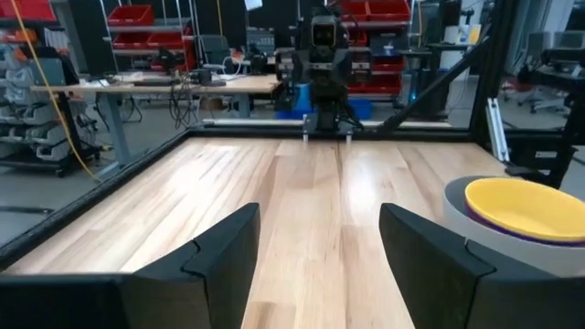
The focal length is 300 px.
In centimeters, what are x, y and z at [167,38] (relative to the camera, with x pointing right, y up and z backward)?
(-176.8, 178.2, -408.1)

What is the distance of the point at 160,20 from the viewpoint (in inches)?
161.20

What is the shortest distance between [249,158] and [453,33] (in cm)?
398.8

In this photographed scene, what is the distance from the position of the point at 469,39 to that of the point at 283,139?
3.848 m

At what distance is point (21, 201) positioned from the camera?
2151 mm

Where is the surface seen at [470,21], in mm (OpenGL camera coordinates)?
(2160, 1795, -3607)

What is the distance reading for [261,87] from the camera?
2.234 meters

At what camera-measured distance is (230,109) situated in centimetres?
365.3

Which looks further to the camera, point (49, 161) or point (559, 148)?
point (49, 161)

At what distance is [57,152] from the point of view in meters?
2.567

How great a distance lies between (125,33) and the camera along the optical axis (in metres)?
4.022

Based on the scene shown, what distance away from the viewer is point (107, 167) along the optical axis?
8.978 ft

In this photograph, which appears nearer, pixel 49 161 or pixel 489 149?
pixel 489 149

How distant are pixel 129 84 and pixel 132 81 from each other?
9.1 cm

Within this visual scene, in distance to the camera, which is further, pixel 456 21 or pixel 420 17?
pixel 420 17

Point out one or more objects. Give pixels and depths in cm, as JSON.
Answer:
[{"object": "yellow bowl", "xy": [521, 203], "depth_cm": 35.7}]

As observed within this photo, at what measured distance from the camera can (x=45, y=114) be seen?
2511 millimetres

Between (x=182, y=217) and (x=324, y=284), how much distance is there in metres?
0.236
